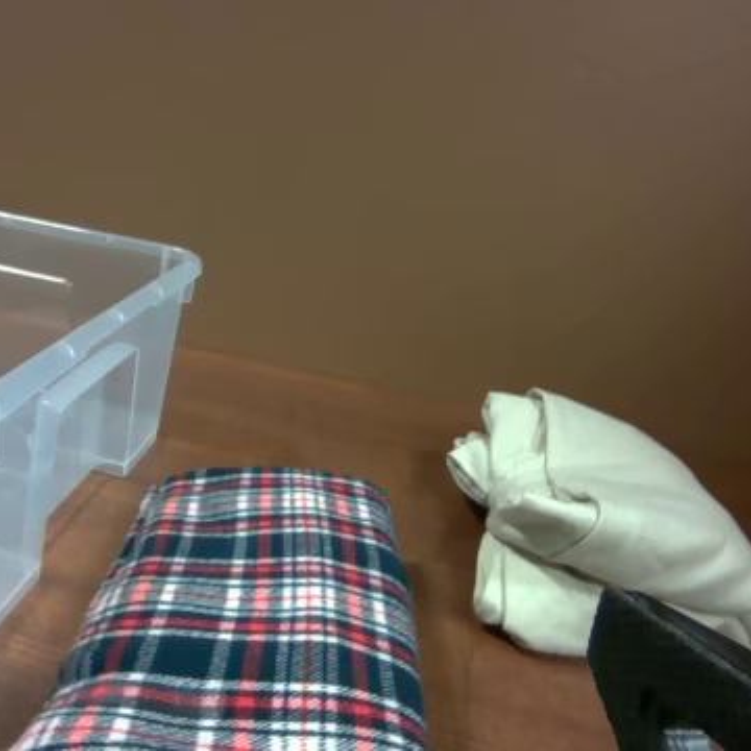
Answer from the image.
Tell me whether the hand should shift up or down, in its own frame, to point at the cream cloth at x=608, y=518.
Shift down.

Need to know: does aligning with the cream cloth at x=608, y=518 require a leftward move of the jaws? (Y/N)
N

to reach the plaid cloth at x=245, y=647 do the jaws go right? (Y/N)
N

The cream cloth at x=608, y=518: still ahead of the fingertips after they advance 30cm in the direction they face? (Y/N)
N

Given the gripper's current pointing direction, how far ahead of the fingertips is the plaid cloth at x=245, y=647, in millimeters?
The plaid cloth at x=245, y=647: 118mm.

